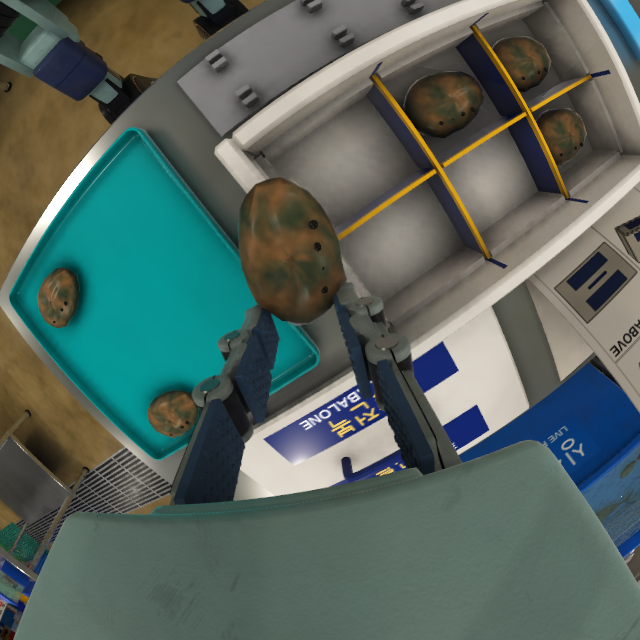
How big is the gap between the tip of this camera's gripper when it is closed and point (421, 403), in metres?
0.090

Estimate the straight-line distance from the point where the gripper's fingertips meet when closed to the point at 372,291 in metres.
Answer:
0.143

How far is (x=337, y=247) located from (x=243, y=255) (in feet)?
0.154

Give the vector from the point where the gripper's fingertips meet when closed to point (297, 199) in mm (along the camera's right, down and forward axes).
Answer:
(-3, -62, -20)

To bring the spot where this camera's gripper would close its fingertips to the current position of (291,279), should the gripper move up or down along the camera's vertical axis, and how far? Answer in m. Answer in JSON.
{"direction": "up", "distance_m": 0.025}

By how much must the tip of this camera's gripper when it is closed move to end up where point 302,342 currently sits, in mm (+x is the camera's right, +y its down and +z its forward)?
(-9, 18, 158)

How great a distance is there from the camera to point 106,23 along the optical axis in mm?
703

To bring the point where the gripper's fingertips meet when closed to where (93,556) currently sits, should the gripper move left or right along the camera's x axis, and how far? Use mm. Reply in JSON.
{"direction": "left", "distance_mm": 31}

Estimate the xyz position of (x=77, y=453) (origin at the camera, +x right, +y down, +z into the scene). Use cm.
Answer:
(-144.0, 79.3, 148.5)

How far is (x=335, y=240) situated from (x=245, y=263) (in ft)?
0.151

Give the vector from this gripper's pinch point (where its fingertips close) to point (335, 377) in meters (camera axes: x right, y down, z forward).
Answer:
(0.024, 0.054, 0.165)

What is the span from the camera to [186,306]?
30.9cm

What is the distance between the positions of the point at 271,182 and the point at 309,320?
75 millimetres

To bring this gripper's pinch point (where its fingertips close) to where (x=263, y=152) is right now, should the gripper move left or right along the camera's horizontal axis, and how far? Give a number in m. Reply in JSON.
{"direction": "left", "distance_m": 0.032}

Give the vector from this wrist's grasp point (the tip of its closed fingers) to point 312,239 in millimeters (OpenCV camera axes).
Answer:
(5, -43, -16)

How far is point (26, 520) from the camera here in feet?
5.056

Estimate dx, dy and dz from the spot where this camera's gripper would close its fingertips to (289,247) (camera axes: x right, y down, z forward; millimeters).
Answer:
(-6, -39, -18)

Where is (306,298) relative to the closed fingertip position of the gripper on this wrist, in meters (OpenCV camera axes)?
(0.001, -0.016, -0.004)

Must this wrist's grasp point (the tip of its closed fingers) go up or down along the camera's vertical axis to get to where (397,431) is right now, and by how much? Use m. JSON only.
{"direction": "down", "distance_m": 0.028}

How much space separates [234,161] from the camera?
0.584 feet
